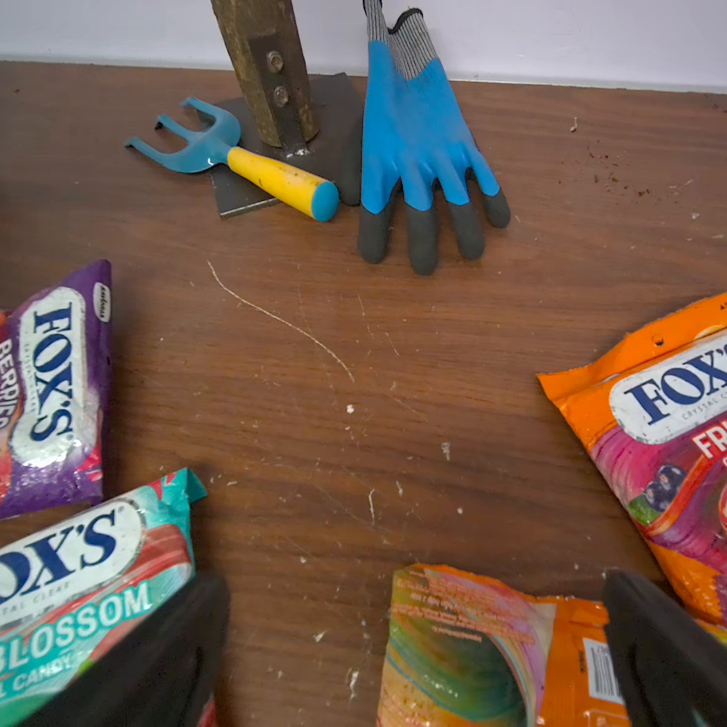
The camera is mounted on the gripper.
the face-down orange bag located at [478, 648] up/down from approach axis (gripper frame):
7.7 centimetres down
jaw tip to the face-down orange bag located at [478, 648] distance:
9.1 centimetres
